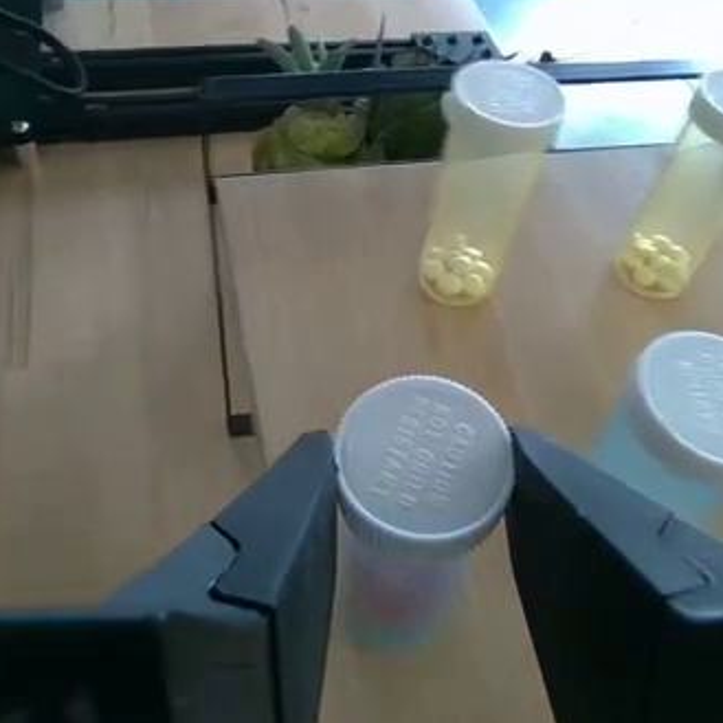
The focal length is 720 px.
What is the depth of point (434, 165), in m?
0.238
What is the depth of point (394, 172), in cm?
23.4
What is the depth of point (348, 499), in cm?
9.5
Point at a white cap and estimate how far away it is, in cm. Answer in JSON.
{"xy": [420, 436], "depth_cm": 10.1}
